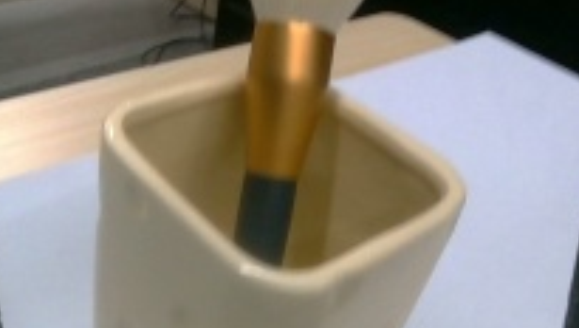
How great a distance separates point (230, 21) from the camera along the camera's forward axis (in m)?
1.633

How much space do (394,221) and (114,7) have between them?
200.6 cm

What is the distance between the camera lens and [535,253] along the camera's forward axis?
13.40 inches

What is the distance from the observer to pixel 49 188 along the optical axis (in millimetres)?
291

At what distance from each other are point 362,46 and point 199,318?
1.478 feet

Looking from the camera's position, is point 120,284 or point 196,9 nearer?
point 120,284

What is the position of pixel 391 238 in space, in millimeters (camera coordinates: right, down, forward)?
(23, 18, 147)

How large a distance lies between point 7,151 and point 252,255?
0.218 m

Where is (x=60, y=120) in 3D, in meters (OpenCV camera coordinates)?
(-0.146, -0.028, 0.376)

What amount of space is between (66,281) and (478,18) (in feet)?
2.571

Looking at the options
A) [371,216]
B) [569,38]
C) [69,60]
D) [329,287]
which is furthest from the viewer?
[69,60]

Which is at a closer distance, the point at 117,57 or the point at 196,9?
the point at 117,57

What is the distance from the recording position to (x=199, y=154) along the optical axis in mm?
198

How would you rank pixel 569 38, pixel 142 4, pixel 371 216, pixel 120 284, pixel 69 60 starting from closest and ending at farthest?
pixel 120 284 < pixel 371 216 < pixel 569 38 < pixel 69 60 < pixel 142 4

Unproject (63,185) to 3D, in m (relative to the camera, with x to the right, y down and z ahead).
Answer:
(-0.113, 0.010, 0.294)

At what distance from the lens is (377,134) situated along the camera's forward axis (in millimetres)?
190

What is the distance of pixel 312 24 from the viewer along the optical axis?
17.9cm

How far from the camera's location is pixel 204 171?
20.5 centimetres

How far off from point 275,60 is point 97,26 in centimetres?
185.8

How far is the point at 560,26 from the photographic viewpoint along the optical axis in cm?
82.2

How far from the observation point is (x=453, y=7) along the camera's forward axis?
924 millimetres

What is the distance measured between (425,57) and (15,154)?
13.22 inches

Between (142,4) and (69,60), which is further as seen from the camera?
(142,4)
